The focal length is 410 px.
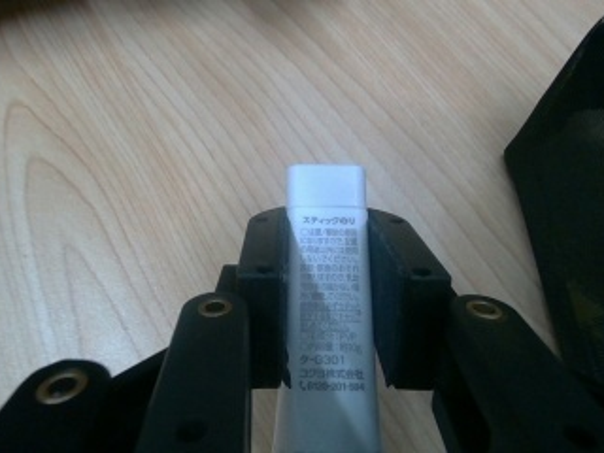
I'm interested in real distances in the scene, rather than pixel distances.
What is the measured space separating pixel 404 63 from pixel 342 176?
90 millimetres

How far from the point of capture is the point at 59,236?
0.435ft

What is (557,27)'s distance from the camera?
0.187 m

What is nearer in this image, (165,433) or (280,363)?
(165,433)

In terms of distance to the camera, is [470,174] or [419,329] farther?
[470,174]

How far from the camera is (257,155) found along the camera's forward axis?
0.492 ft

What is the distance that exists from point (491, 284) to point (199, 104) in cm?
12.3

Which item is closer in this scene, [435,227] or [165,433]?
[165,433]

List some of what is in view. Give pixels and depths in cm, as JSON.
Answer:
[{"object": "white glue stick", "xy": [323, 284], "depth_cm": 9.4}]

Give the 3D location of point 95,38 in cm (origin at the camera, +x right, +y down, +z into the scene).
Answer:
(-8.7, -7.9, 16.9)

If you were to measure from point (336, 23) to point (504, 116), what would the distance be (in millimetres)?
81

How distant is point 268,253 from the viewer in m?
0.083

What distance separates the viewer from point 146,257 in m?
0.132

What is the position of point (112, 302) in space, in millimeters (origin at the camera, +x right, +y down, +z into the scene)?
(-59, 24, 125)

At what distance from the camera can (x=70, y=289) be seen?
12.6 cm

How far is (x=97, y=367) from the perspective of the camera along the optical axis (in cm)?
6.0

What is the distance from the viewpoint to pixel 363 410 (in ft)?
0.274
